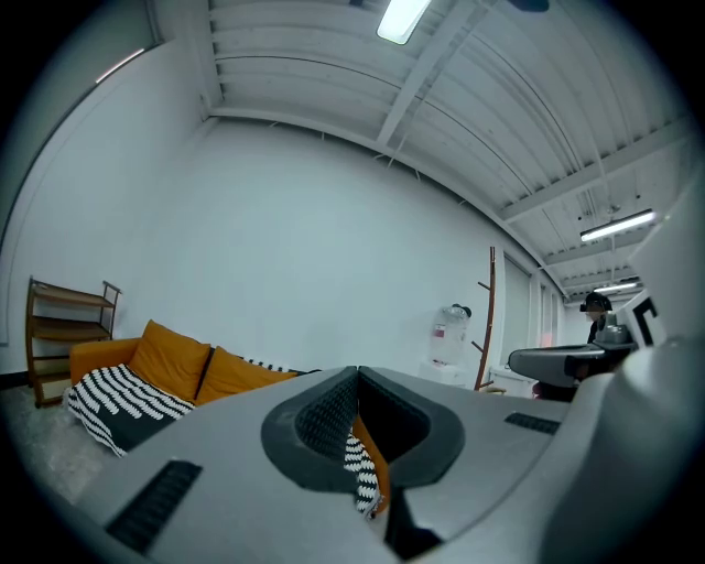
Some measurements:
The depth of the point at (x=411, y=185) is 158.8 cm.
The photo places the point at (x=407, y=315) at a depth of 130.0 cm.
From the lens, the point at (x=326, y=331) is about 111.1 cm away.
The distance between the camera and the point at (x=261, y=159) comes out to 117.9 cm.
